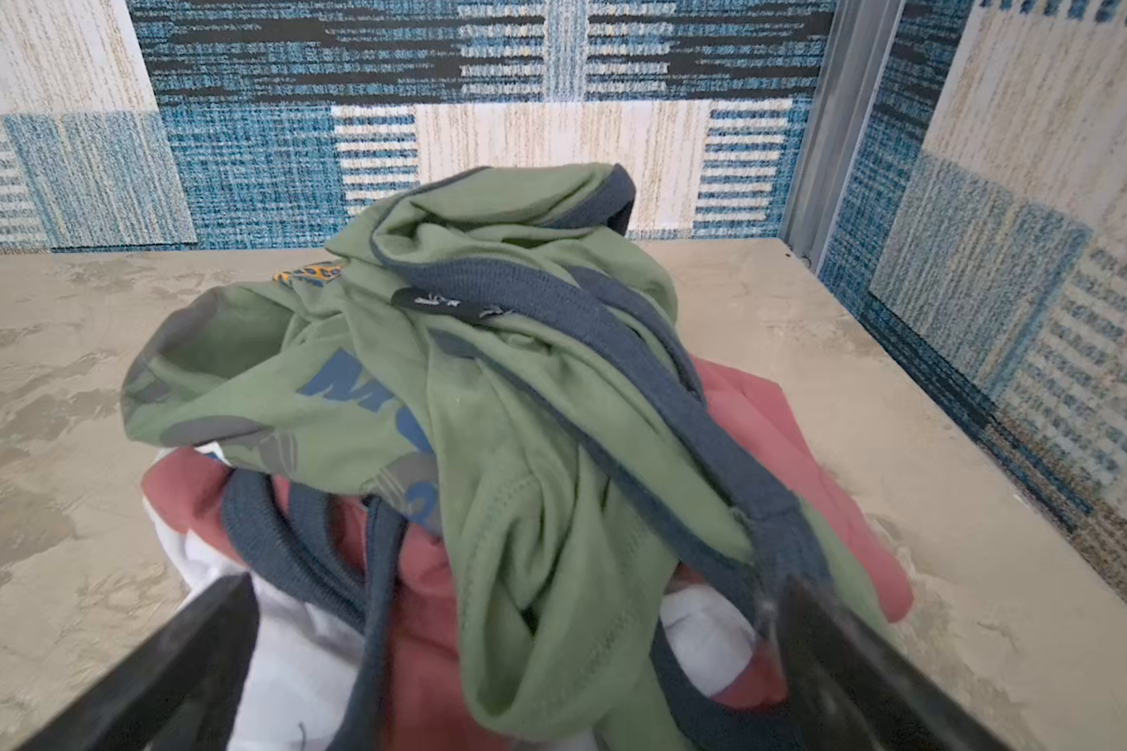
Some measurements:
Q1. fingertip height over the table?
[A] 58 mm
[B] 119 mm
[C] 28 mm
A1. [B]

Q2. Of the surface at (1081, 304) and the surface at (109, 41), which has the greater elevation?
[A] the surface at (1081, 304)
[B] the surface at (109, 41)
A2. [B]

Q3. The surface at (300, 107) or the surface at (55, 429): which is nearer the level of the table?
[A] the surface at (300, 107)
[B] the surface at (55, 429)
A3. [B]

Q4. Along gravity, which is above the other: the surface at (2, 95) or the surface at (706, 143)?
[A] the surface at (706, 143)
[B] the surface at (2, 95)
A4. [B]

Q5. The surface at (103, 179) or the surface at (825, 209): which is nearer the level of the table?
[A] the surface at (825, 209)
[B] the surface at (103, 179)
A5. [A]

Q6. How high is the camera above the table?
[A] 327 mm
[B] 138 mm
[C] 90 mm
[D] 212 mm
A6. [D]

